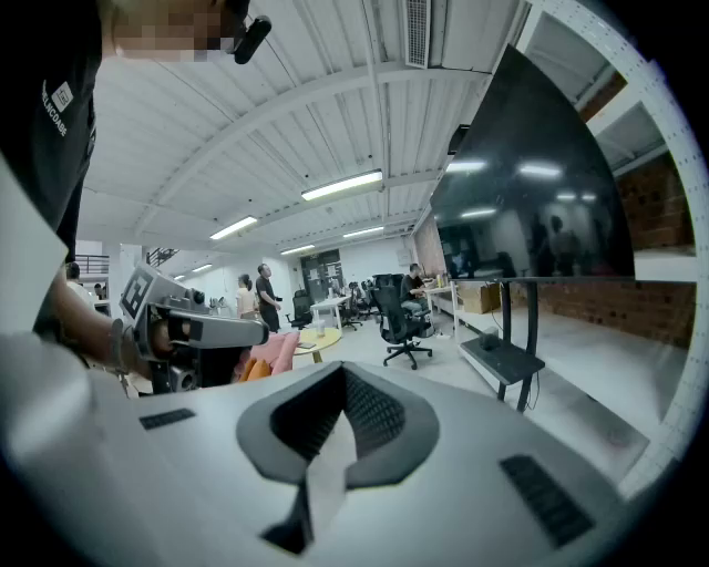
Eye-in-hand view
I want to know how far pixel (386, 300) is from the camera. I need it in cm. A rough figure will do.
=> 187
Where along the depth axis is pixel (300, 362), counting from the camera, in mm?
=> 2386
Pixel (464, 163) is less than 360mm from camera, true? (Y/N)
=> N
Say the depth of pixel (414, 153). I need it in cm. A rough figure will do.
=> 204
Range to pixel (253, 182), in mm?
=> 2020
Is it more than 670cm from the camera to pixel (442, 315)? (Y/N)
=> N
